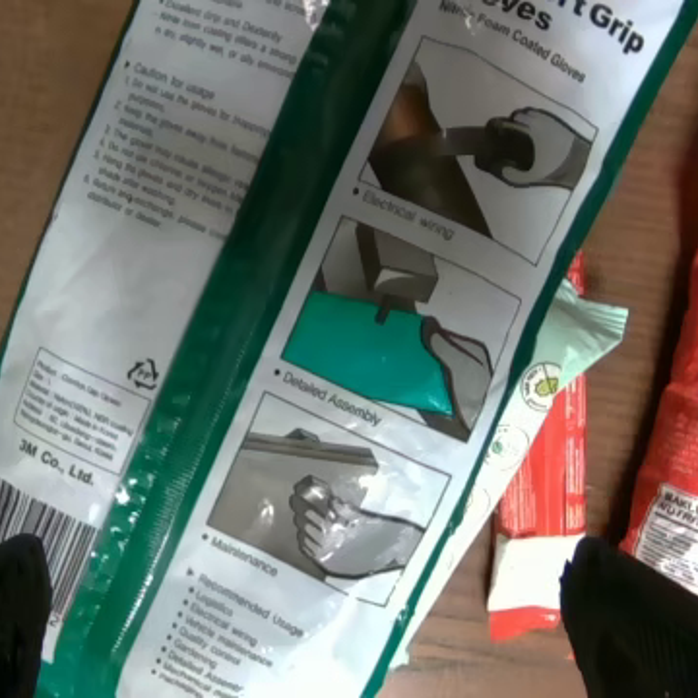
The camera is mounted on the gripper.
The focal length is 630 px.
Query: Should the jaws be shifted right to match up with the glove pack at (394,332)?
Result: Yes.
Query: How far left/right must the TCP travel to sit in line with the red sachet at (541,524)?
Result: 7.2 cm right.
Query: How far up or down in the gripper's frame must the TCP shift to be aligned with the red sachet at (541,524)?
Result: 5.7 cm down.
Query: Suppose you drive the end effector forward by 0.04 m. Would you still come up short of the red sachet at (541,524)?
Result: Yes.
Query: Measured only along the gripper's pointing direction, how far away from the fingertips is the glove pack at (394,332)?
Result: About 6.5 cm.
